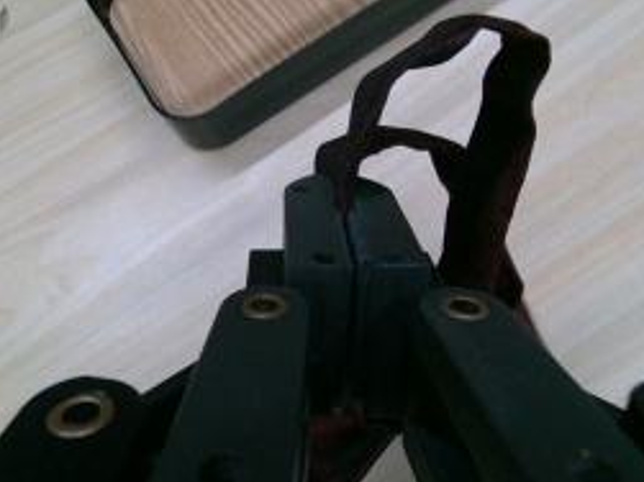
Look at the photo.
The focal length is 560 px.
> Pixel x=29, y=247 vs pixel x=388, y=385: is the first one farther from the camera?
yes
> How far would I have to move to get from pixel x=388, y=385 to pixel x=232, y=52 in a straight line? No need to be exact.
19 centimeters
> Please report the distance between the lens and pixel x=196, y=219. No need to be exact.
23 centimeters
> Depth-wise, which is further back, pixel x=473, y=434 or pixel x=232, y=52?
pixel x=232, y=52
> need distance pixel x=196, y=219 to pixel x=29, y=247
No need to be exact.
8 centimeters
